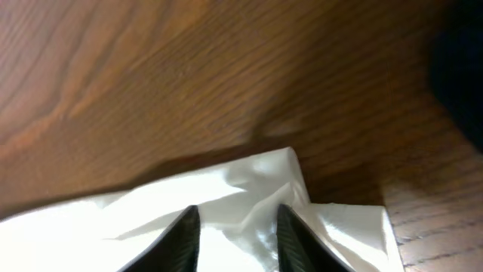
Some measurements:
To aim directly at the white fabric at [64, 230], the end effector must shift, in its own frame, down.
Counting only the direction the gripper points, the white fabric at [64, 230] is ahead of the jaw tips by 0.089 m.
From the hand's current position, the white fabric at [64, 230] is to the left.
